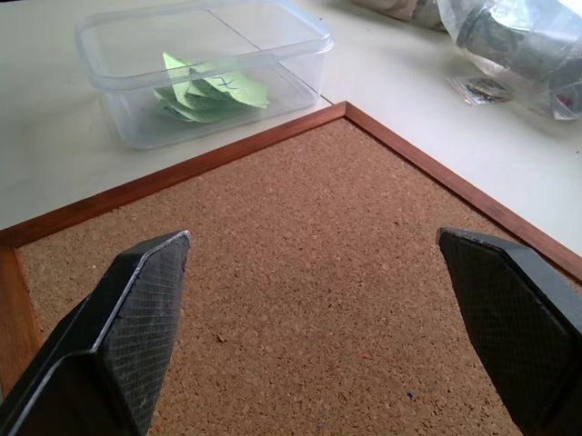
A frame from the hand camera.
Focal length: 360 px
Is the point at (x=415, y=184) set back farther from the camera than the point at (x=149, y=421)? Return JSON. -> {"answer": true}
Roughly how far is the point at (x=415, y=184) from the point at (x=578, y=253) in the actual scene in inches? Return JSON. -> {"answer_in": 4.3}
Please give distance of the point at (x=304, y=257) from the point at (x=149, y=421). [inches] Return JSON. -> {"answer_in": 5.7}
